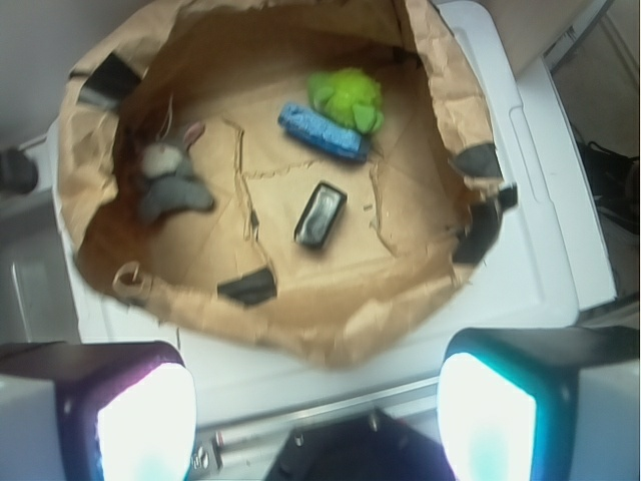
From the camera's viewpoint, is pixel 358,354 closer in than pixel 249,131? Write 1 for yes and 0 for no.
1
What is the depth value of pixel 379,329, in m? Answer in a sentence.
I'd estimate 0.157 metres.
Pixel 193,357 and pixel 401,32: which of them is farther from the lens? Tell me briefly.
pixel 193,357
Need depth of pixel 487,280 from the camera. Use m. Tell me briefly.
Roughly 0.261 metres from the viewpoint.
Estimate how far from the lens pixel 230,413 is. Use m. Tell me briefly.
Around 0.268 metres.
